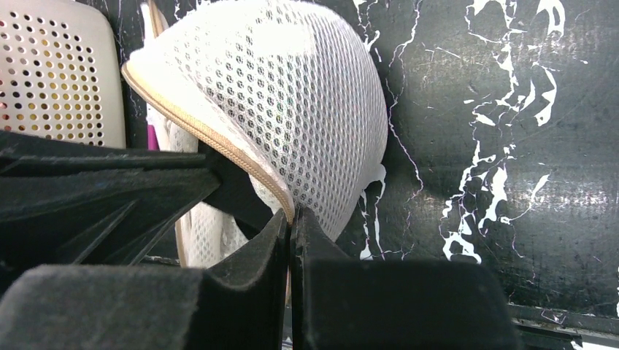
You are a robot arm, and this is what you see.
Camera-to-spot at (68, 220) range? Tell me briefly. Looks like 11.5 centimeters.
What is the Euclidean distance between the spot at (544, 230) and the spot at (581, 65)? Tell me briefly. About 10.3 centimeters apart.
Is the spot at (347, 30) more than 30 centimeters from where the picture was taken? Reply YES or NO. NO.
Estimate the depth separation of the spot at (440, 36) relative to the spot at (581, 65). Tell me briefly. 3.2 centimeters more distance.
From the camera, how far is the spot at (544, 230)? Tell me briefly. Depth: 20.8 centimeters.
